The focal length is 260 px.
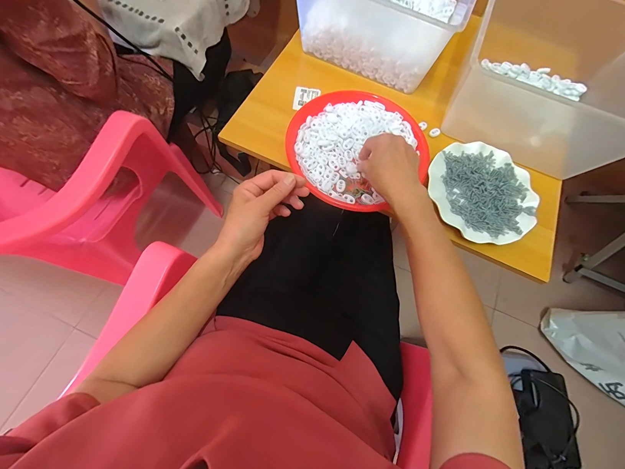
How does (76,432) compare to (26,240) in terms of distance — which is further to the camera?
(26,240)

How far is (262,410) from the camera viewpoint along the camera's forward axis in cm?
24.6

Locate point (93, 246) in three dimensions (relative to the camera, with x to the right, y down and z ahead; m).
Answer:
(-0.501, 0.028, 0.606)

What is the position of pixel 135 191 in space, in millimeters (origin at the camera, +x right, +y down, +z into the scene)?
(-412, -99, 616)

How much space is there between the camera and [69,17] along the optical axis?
0.363 metres

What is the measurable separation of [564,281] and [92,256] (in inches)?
55.33

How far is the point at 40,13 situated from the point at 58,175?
0.249 meters

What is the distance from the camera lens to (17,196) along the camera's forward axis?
62.7cm

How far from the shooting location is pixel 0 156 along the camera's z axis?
1.378 feet

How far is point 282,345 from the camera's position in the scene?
0.317m

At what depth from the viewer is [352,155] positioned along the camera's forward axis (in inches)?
18.12

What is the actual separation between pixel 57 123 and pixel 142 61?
24.9 centimetres

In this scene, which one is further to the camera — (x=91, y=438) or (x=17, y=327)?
(x=17, y=327)

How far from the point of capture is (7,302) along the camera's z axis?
1.005m

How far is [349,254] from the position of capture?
50.6cm

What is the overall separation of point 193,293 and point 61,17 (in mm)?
412

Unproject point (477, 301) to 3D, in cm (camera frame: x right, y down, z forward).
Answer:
(17.3, 7.0, 27.7)

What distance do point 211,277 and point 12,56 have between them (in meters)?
0.411

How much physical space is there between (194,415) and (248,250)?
16.4 cm

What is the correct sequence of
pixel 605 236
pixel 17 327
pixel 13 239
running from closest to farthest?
pixel 13 239, pixel 605 236, pixel 17 327

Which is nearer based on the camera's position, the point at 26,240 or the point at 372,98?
the point at 26,240

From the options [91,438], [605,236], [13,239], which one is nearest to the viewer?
[91,438]

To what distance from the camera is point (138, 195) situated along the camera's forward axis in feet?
1.986
